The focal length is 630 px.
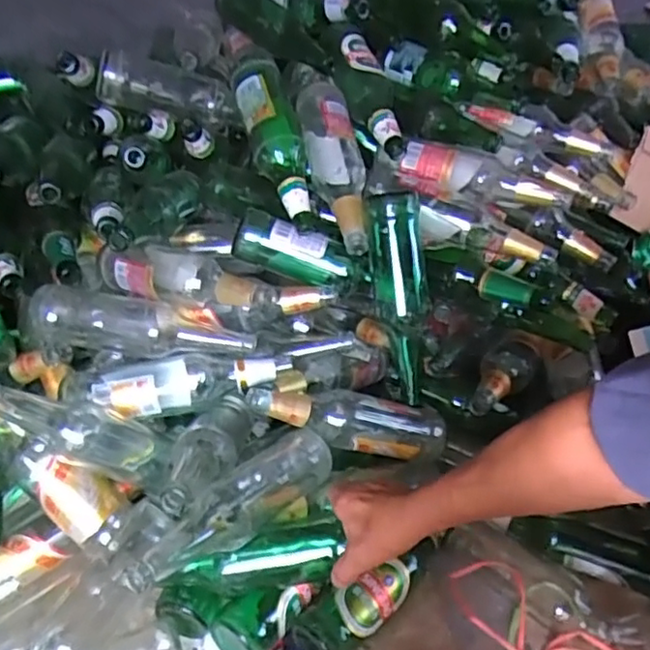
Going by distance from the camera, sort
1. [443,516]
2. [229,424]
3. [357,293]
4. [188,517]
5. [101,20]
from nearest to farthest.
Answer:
[443,516] < [188,517] < [229,424] < [357,293] < [101,20]

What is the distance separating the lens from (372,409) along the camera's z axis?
2.509 ft

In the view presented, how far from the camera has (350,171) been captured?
79.4 cm

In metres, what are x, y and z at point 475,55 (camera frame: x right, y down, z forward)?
(0.219, -0.392, 0.913)

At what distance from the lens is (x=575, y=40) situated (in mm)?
1039

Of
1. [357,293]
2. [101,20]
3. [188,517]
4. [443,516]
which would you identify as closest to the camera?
[443,516]

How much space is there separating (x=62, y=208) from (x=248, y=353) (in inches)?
12.63

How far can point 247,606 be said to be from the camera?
68.8 cm

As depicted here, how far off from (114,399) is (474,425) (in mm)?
463

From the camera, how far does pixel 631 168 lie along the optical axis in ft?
3.296

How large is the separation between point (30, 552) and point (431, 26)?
0.862 m

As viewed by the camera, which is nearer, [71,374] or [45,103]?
[71,374]

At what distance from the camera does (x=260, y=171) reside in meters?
0.834

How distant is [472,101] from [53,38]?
661mm

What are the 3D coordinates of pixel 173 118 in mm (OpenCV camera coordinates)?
(-210, -286, 868)

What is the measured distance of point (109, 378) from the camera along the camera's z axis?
0.745 metres

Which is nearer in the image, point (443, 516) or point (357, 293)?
point (443, 516)

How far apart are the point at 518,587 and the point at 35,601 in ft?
1.807

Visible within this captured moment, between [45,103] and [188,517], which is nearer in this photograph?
[188,517]

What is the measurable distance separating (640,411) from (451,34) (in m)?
0.719

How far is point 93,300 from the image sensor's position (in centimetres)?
77.2

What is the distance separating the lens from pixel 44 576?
693mm

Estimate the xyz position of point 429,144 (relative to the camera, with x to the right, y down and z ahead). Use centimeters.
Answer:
(14.0, -24.1, 83.7)
